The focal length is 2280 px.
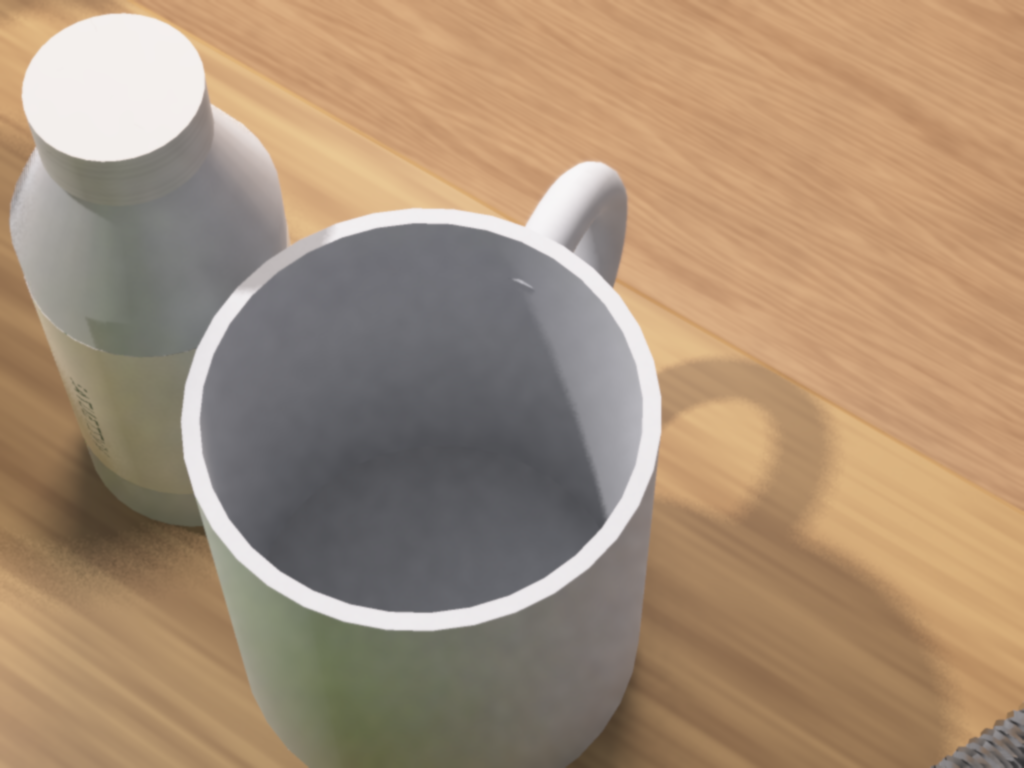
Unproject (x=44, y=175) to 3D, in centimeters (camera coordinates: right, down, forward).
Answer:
(-7.9, -3.5, 38.8)

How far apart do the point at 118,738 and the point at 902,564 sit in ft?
0.523

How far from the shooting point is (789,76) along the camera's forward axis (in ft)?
4.311

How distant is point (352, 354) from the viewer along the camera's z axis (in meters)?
0.430

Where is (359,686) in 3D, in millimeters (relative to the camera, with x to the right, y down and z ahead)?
(-26, 51, 384)

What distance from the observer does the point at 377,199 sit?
504 millimetres

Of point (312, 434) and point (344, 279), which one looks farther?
point (312, 434)

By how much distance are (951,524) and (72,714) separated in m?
0.180

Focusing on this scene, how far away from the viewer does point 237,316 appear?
0.389m

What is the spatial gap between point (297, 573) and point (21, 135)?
12.9cm

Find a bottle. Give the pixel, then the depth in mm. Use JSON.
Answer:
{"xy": [136, 238], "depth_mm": 385}

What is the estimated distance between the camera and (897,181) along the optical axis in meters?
1.278

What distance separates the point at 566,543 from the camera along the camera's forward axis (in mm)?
459

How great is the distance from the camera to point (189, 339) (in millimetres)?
403

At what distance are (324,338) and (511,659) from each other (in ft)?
0.253

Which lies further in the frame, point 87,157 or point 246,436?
point 246,436

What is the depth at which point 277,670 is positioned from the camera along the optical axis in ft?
1.316

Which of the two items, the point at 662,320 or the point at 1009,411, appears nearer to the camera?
the point at 662,320
